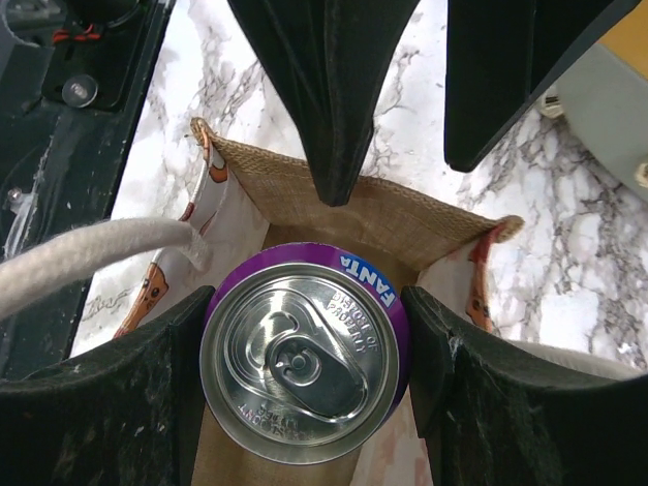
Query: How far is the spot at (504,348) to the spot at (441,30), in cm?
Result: Close to 33 cm.
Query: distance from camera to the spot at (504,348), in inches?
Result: Estimated at 3 in.
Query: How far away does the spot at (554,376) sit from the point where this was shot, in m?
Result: The depth is 0.07 m.
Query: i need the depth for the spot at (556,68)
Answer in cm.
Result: Depth: 12 cm.
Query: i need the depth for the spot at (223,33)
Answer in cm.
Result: Maybe 35 cm.
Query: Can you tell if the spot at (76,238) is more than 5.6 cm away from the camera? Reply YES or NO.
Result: YES
